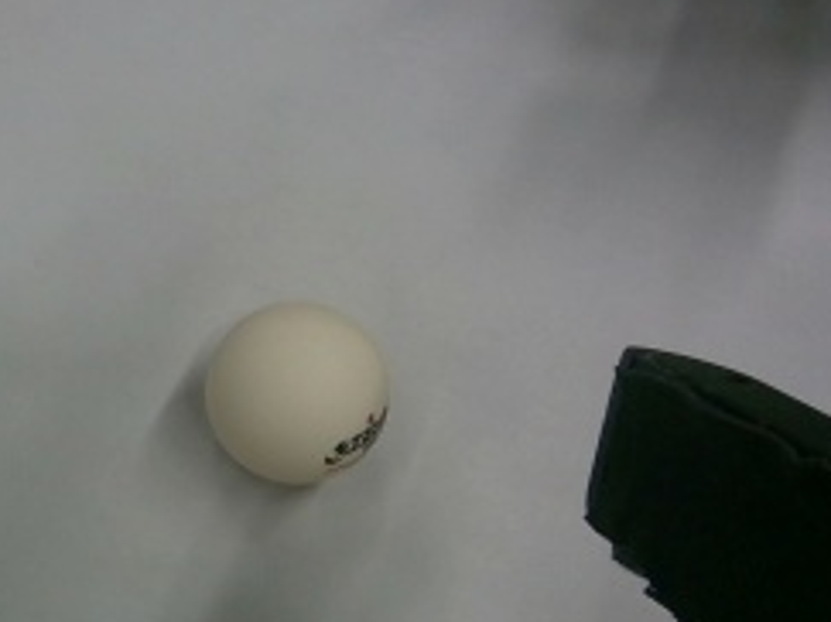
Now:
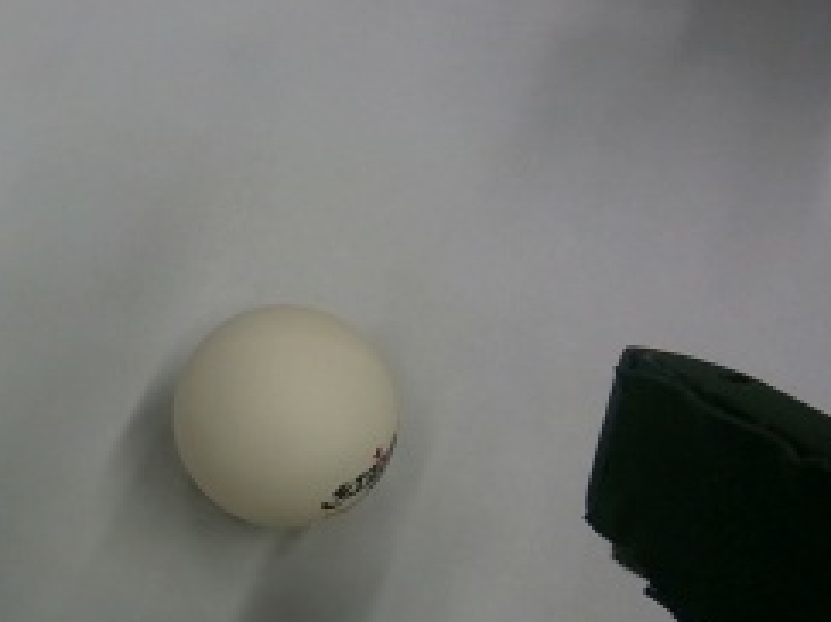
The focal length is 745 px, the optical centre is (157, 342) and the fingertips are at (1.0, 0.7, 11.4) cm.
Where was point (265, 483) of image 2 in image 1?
[279, 445]
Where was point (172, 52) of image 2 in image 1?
[208, 101]
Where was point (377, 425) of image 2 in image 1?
[371, 397]
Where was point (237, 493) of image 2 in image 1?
[257, 452]
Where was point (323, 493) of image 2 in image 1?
[325, 450]
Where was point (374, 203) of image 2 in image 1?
[378, 227]
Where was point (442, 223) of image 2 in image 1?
[437, 245]
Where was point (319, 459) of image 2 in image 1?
[323, 422]
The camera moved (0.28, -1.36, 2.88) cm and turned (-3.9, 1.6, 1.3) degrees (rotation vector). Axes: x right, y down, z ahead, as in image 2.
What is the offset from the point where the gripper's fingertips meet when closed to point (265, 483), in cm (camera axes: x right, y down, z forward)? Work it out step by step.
Match in image 1: (279, 445)
Lens distortion: small
With the camera's turn undone = (279, 445) rotated by (3.9, -1.6, -1.3) degrees = (259, 391)
Disparity in y = 391 - 483 = -92 px
Pixels from centre = 391 - 342 = 49 px
Depth = (focal length · move down - pixels from centre · move ahead) / disparity = (745 · (-1.36) - 49 · 2.88) / (-92) = (-1013.2 - 141.12) / (-92) = -1154.32 / (-92) = 12.5 cm
Right of the camera = (x - centre x) · depth / focal length = (265 - 157) · 12.5 / 745 = 1.8 cm
Down from the camera = (y - centre y) · depth / focal length = (483 - 342) · 12.5 / 745 = 2.4 cm
Offset = (right, down, depth) - fingertips = (1.8, 2.4, 12.5) - (1.0, 0.7, 11.4) = (0.8, 1.7, 1.1) cm
Would closing now pinch that exact spot? no
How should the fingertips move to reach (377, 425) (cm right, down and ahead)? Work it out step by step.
Match in image 1: (371, 397)
Lens distortion: small
With the camera's turn undone = (371, 397) rotated by (3.9, -1.6, -1.3) degrees = (349, 341)
Disparity in y = 341 - 425 = -84 px
Pixels from centre = 341 - 342 = -1 px
Depth = (focal length · move down - pixels from centre · move ahead) / disparity = (745 · (-1.36) - (-1) · 2.88) / (-84) = (-1013.2 - (-2.88)) / (-84) = -1010.32 / (-84) = 12.0 cm
Right of the camera = (x - centre x) · depth / focal length = (377 - 157) · 12.0 / 745 = 3.5 cm
Down from the camera = (y - centre y) · depth / focal length = (425 - 342) · 12.0 / 745 = 1.3 cm
Offset = (right, down, depth) - fingertips = (3.5, 1.3, 12.0) - (1.0, 0.7, 11.4) = (2.5, 0.6, 0.6) cm
Would closing now pinch that exact spot? maybe
